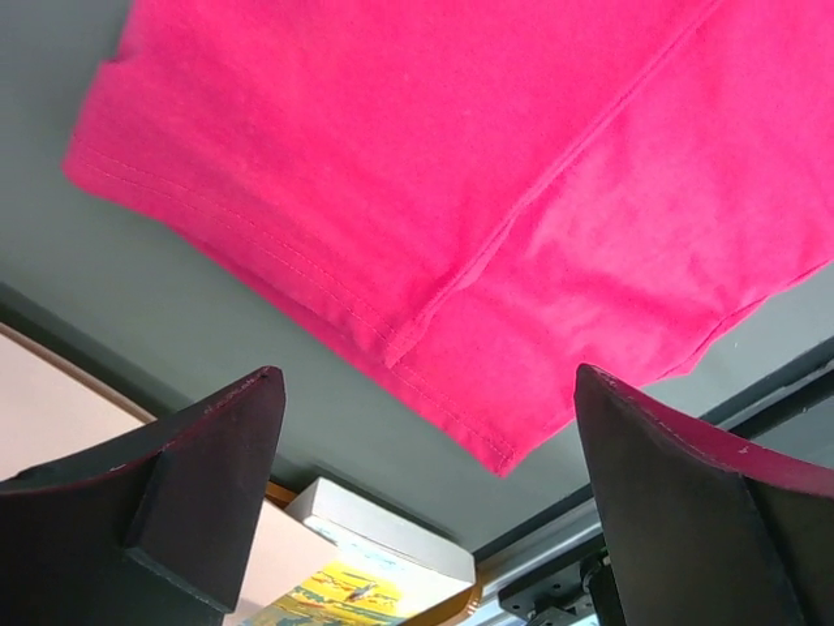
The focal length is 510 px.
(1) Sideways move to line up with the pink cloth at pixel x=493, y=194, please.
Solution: right 28 mm
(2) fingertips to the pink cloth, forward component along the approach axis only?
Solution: 97 mm
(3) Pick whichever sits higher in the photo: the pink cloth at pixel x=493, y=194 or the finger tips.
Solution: the pink cloth at pixel x=493, y=194
